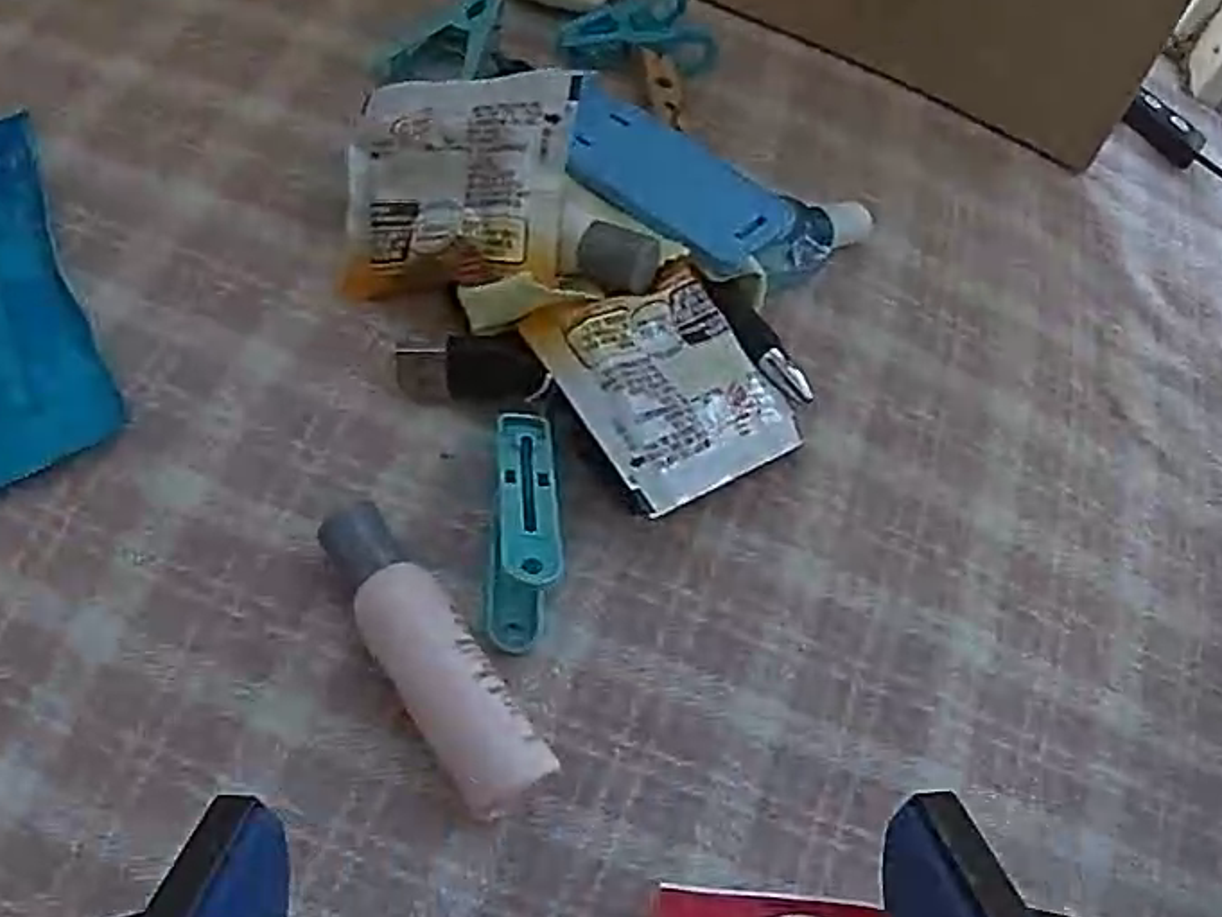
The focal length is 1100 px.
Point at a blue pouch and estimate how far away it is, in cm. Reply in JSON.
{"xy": [6, 345], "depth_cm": 23.8}
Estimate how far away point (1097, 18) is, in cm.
32.3
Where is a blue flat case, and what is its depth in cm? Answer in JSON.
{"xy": [670, 183], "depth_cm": 28.4}
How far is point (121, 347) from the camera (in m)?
0.249
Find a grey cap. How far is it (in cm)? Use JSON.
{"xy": [361, 539], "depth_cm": 22.6}
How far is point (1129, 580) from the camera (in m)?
0.283
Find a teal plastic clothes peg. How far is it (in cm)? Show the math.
Location: (526, 524)
Edges: (516, 652), (536, 412)
Size in pixels = √((536 - 516)² + (652 - 412)²) = 241 px
Actual size ≈ 5.6 cm
Depth = focal length · actual size / size in pixels = 1100 · 5.6 / 241 = 25.6 cm
